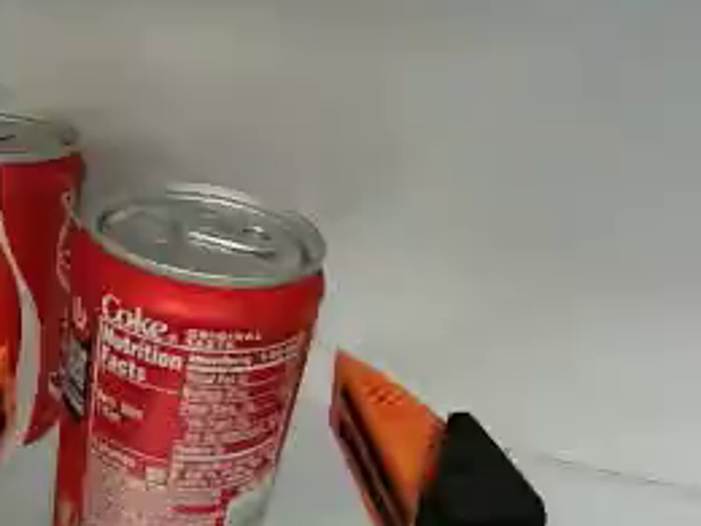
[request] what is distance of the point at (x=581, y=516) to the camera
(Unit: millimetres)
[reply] 307 millimetres
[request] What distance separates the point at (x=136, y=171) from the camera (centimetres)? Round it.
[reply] 24 centimetres
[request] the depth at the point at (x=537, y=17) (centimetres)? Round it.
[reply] 24 centimetres
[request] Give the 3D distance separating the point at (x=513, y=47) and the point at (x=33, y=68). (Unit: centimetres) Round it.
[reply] 17 centimetres
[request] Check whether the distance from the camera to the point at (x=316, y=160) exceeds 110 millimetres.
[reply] yes
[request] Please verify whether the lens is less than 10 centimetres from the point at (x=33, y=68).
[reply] no
